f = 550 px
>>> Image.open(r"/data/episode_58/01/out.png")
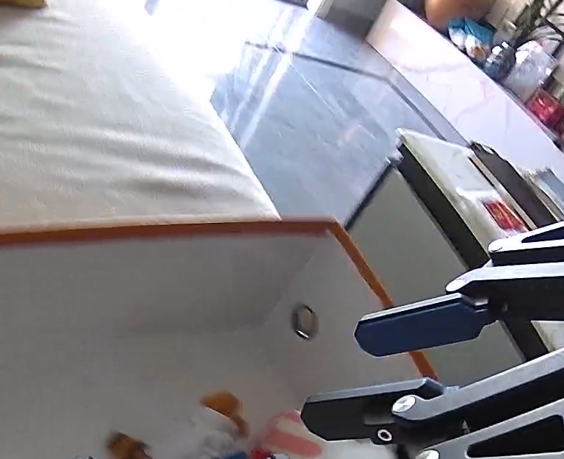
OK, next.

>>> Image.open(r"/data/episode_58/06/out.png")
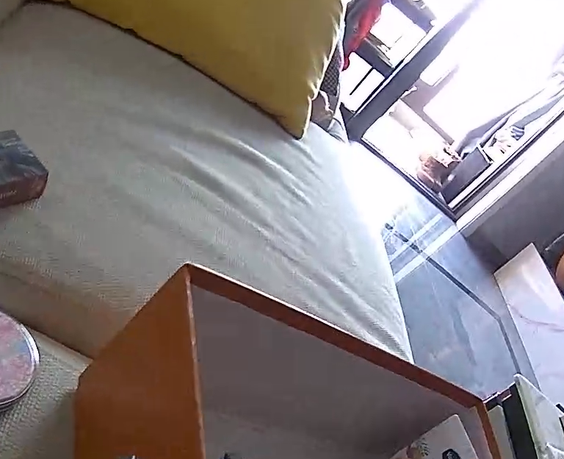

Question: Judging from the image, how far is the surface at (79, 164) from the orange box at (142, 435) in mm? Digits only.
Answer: 284

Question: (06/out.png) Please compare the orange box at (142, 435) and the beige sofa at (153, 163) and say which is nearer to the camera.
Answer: orange box

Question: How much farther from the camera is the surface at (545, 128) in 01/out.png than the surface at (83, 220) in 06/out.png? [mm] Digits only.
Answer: 1653

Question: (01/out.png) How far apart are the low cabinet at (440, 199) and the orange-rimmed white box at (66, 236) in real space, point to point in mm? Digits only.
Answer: 664

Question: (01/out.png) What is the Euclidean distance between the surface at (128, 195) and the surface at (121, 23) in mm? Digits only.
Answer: 356

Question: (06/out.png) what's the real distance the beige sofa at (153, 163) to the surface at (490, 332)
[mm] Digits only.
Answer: 2220

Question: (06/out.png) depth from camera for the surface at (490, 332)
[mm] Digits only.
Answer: 2368

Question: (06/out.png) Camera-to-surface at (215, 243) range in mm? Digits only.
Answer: 474

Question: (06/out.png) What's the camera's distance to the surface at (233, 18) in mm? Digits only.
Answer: 728

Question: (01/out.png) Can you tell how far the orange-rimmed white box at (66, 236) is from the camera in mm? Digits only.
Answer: 236

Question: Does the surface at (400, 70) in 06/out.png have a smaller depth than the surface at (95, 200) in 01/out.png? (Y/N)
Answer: N

